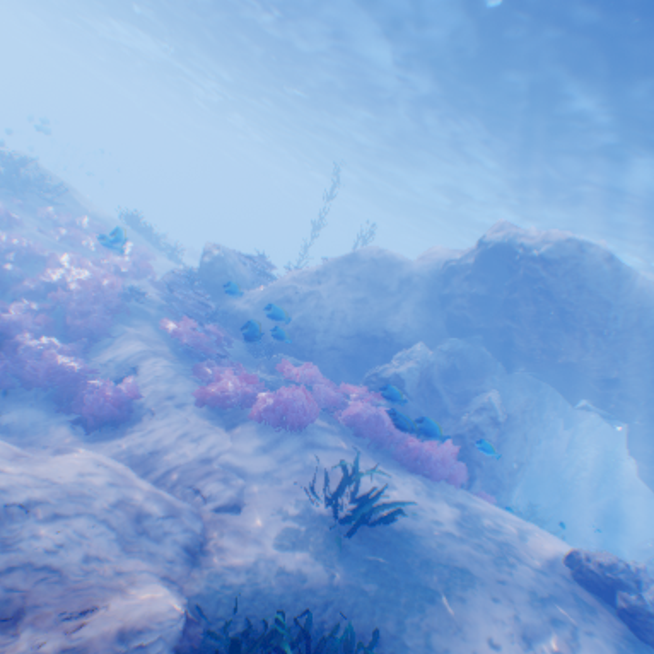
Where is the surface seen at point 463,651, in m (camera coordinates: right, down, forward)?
(1.71, 4.11, 6.62)

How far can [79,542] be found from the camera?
613 cm

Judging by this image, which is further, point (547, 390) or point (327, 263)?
point (547, 390)

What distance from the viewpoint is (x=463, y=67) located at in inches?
743

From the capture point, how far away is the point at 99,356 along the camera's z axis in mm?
12878

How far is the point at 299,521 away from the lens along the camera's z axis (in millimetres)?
8284

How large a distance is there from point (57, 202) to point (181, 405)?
558 inches

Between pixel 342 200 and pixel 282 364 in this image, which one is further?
pixel 342 200

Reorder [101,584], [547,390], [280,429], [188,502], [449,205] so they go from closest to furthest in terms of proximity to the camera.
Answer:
[101,584]
[188,502]
[280,429]
[547,390]
[449,205]

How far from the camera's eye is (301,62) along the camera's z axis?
86.5 feet

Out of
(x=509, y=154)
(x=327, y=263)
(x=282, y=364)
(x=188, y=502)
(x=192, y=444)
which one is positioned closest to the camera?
(x=188, y=502)

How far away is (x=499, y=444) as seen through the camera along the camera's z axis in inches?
624

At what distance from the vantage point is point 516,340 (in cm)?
1563

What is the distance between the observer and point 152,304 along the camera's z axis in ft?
52.3

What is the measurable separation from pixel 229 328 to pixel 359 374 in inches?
158

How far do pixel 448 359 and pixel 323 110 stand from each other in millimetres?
21075

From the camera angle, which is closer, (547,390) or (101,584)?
(101,584)

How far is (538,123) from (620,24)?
266 inches

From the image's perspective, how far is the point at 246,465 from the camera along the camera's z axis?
371 inches

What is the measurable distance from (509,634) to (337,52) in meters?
22.0

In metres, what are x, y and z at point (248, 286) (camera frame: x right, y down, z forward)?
(-2.59, -1.24, 17.82)

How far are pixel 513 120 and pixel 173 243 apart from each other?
26.3 m

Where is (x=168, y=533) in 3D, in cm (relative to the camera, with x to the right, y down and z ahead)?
(-216, 281, 708)
